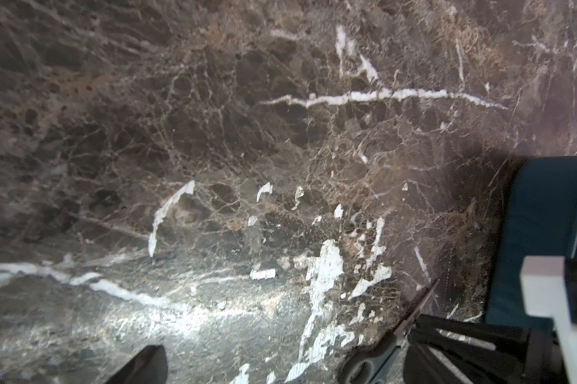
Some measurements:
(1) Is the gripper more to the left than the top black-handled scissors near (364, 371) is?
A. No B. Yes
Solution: B
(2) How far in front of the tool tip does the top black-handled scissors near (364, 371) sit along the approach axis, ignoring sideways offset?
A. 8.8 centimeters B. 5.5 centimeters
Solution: A
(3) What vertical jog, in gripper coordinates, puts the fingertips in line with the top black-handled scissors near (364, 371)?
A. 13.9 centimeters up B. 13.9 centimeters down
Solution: B
